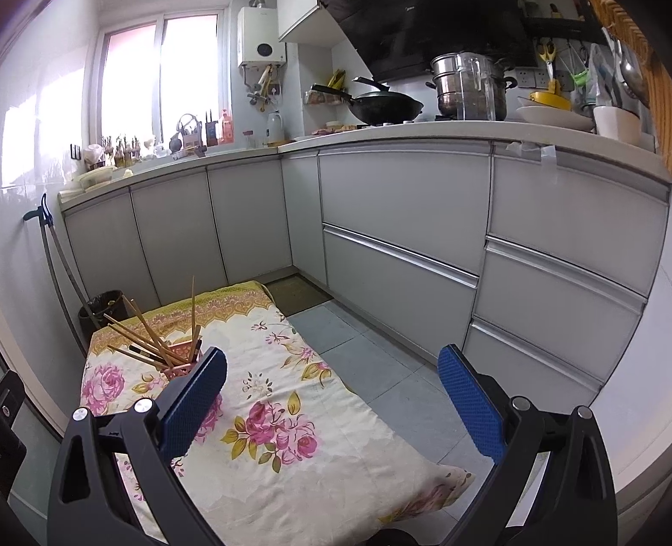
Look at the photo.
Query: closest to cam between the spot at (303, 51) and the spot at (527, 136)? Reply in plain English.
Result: It's the spot at (527, 136).
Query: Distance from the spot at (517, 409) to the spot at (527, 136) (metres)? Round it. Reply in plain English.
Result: Looks like 0.52m.
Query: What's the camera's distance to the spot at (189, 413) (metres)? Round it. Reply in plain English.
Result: It's roughly 0.07m from the lens.
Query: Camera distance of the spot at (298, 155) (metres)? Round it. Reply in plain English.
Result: About 1.13m from the camera.
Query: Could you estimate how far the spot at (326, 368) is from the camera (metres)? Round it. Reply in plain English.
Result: That's 0.49m.
